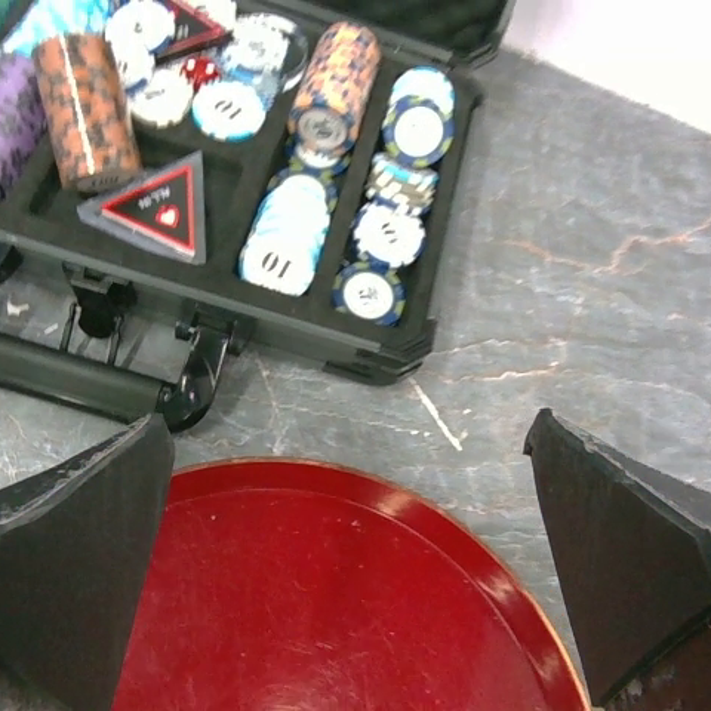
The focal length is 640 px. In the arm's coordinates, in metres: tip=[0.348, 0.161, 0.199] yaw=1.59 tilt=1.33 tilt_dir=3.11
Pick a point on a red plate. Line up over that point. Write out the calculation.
Red plate: at (331, 603)
Spot straight below the gripper: (279, 549)
Error right in the picture ≈ 0.027 m
Error up in the picture ≈ -0.025 m
Picture right, in the arm's axes = (cos(yaw), sin(yaw)) = (cos(1.59), sin(1.59)) = (-0.019, 1.000)
Picture up, in the arm's axes = (-sin(yaw), cos(yaw)) = (-1.000, -0.019)
Move = error right · picture right + error up · picture up = 0.027 · (-0.019, 1.000) + (-0.025) · (-1.000, -0.019) = (0.024, 0.027) m
Goal = tip + move = (0.348, 0.161) + (0.024, 0.027) = (0.372, 0.188) m
Distance to move = √(0.024² + 0.027²) = 0.036 m
Lined up before moving (within 0.02 m)? 0.036 ≥ 0.02, so no
